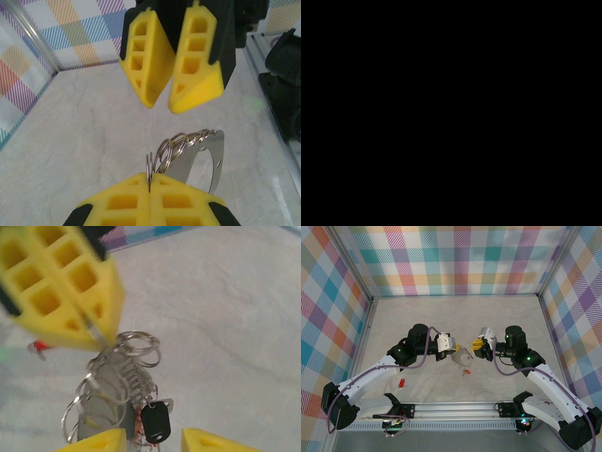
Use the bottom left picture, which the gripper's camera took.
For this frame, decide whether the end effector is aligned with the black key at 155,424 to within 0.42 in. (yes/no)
No.
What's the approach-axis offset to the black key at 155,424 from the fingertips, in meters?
0.033
